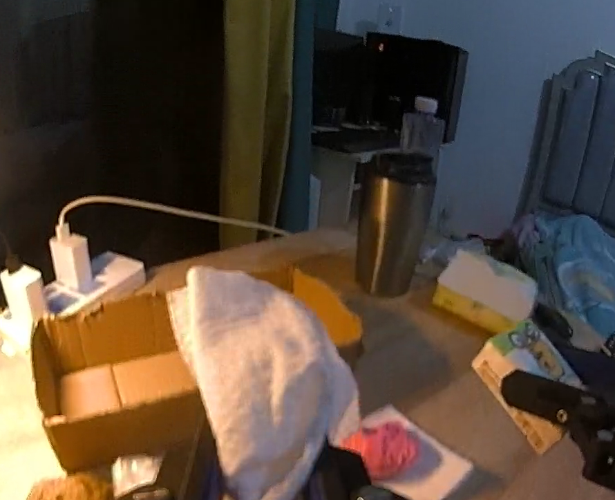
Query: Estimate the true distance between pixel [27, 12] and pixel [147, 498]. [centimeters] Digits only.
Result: 92.3
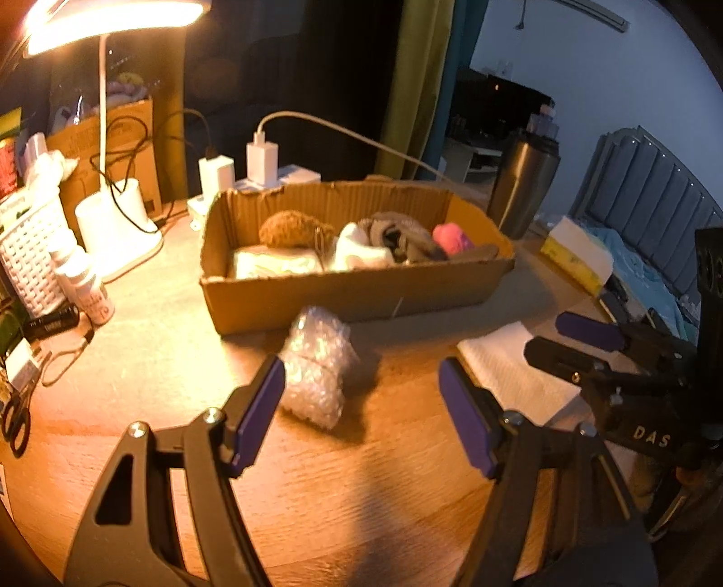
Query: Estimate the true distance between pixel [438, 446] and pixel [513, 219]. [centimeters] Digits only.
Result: 34.0
